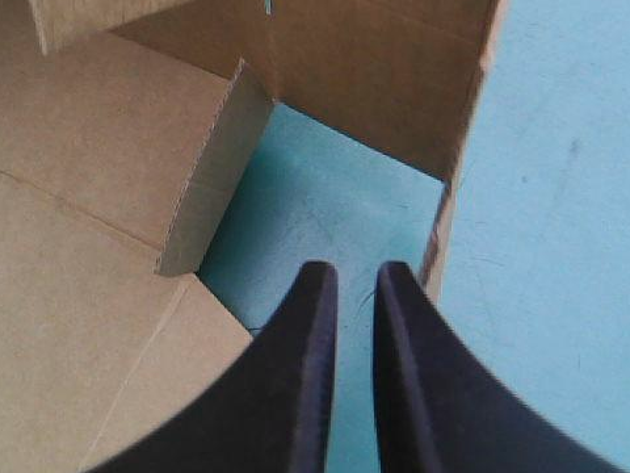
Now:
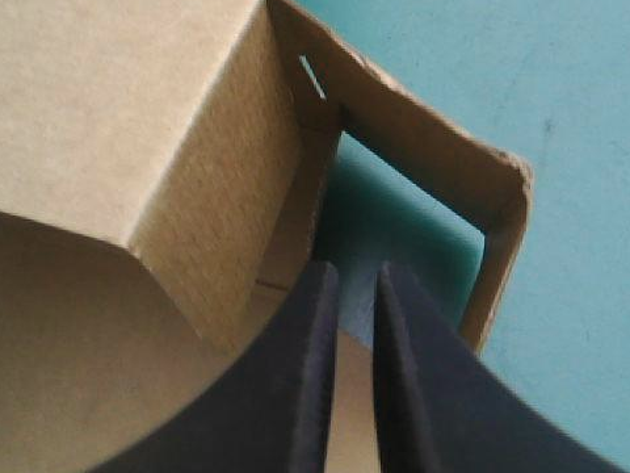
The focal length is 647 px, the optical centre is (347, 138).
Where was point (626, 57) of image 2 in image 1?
out of view
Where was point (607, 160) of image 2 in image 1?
[628, 191]
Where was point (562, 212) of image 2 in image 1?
[574, 235]
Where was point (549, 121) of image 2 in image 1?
[576, 141]
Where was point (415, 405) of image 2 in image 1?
on the gripper
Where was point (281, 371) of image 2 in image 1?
on the gripper
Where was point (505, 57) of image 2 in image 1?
[543, 68]
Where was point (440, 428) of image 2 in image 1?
on the gripper
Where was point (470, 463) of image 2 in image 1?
on the gripper
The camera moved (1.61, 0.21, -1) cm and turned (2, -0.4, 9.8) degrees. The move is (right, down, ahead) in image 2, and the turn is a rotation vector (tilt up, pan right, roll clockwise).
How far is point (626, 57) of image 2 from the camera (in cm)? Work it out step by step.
Same point in image 1: out of view, so can't triangulate
Estimated depth: about 41.8 cm
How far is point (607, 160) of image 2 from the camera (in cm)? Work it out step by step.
Same point in image 1: (628, 191)
Lens distortion: small
Without the rotation = (628, 191) rotated by (-2, 0.4, -9.8) degrees = (641, 165)
Parallax in x = 641 - 607 = 34 px
Pixels from centre = 641 - 347 = 294 px
Depth = (focal length * move right - pixels from centre * move ahead) / parallax = (647 * 1.61 - 294 * (-1)) / 34 = (1041.67 - (-294)) / 34 = 1335.67 / 34 = 39.3 cm
